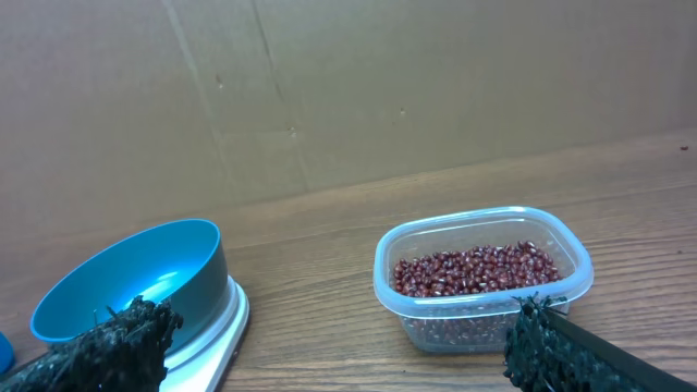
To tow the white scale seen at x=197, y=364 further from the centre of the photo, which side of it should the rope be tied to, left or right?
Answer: left
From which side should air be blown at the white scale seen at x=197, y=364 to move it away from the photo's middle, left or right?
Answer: right
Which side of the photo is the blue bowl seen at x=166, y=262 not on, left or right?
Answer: right
